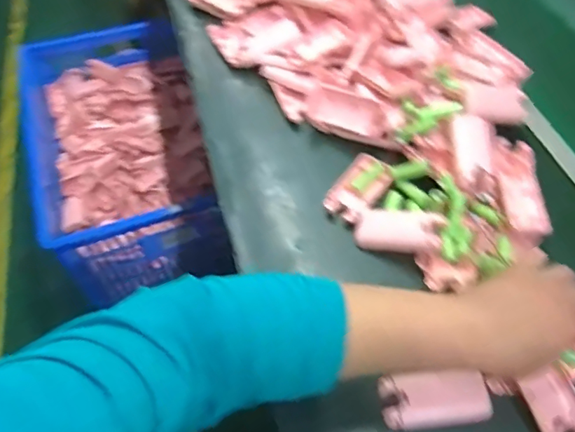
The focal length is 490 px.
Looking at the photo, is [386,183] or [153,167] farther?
[153,167]

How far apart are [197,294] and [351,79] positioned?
399 millimetres

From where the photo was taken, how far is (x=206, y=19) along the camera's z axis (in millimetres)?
766

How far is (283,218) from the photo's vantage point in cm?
56.0

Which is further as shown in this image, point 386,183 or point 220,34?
point 220,34

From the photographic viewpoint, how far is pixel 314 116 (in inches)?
24.68

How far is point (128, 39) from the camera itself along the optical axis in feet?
4.545

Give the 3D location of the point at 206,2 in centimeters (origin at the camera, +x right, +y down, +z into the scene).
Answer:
(-12.4, -33.2, 76.6)

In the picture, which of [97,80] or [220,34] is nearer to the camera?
[220,34]

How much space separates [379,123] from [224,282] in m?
0.314

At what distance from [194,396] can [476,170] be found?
372 millimetres

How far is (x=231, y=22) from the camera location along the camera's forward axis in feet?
2.440

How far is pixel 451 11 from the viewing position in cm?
70.9

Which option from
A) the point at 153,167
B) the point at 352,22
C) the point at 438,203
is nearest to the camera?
the point at 438,203

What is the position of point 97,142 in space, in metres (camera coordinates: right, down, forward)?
(-0.481, -0.187, 1.266)

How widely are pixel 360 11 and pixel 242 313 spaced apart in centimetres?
50.5

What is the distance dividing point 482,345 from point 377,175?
26.2cm

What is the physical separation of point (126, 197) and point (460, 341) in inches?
39.45

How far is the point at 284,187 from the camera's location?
0.581m

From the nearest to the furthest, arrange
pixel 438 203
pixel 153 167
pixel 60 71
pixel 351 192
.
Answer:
pixel 438 203 < pixel 351 192 < pixel 153 167 < pixel 60 71

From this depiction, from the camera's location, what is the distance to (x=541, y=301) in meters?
0.366

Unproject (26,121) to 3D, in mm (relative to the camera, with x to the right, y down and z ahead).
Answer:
(-758, -274, 1467)

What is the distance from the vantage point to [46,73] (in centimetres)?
138.0
